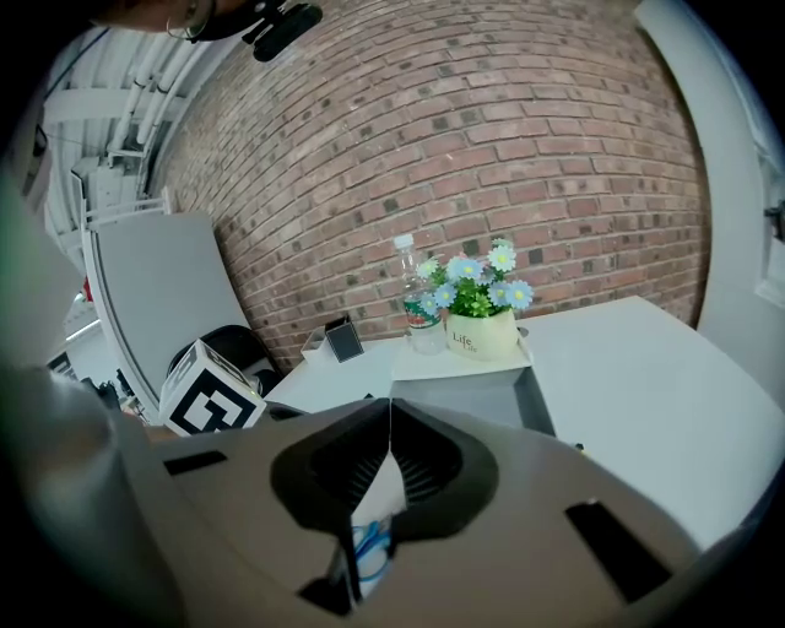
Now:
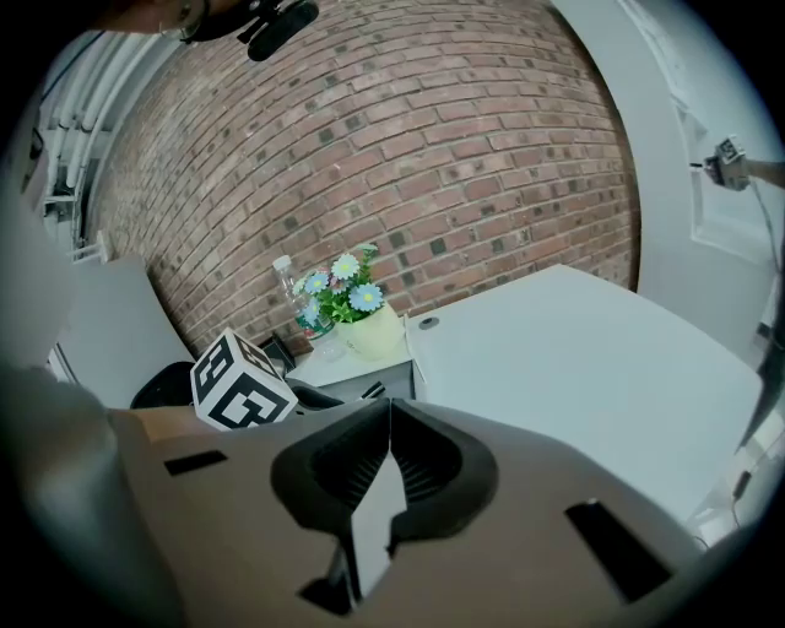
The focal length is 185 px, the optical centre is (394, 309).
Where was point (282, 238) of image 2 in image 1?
[378, 219]
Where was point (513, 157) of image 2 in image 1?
[611, 182]
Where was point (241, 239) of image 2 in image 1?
[330, 213]
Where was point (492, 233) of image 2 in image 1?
[585, 253]
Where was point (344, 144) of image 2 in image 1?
[458, 136]
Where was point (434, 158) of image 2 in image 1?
[544, 169]
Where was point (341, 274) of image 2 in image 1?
[497, 266]
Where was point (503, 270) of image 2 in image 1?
[588, 292]
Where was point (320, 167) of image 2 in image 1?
[432, 154]
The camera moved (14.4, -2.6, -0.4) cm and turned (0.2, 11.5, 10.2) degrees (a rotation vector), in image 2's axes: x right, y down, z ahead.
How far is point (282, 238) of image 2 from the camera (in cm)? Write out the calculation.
Same point in image 1: (378, 219)
Lens distortion: too large to triangulate
Depth: about 48.8 cm
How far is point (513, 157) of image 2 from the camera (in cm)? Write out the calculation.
Same point in image 1: (611, 182)
Lens distortion: too large to triangulate
Depth: about 38.9 cm
